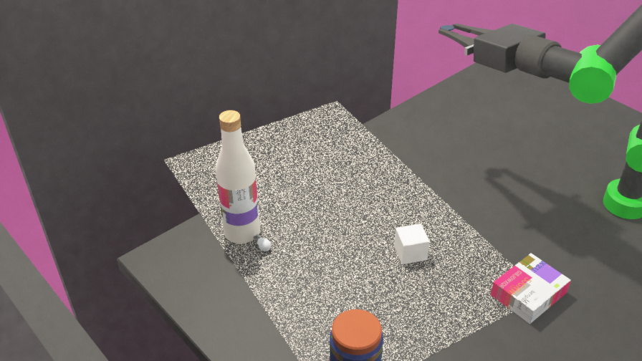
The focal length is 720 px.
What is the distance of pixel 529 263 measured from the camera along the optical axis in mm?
1082

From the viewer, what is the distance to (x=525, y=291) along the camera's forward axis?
104.0 centimetres

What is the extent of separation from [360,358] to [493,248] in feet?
1.23

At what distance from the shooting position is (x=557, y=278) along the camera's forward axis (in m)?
1.06

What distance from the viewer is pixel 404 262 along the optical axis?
3.675ft

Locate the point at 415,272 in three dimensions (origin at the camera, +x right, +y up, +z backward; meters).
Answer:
(0.146, -0.143, -1.110)

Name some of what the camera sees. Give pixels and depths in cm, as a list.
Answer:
- box [530, 288]: 104.6 cm
- block [411, 243]: 109.7 cm
- bulb [262, 243]: 113.4 cm
- jar [356, 337]: 87.1 cm

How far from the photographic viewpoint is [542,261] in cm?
108.6

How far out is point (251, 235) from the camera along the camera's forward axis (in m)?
1.16

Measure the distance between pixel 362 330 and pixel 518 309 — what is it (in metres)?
0.28

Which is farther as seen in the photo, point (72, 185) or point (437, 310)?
point (72, 185)

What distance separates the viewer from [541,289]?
1043 mm

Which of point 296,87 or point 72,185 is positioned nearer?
point 72,185

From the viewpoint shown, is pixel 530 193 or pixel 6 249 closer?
pixel 6 249

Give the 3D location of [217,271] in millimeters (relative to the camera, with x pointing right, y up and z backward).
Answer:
(-161, -141, -1115)

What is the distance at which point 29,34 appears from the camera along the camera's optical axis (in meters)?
1.22

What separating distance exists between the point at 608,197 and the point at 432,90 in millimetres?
441

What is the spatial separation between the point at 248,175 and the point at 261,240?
0.12 meters
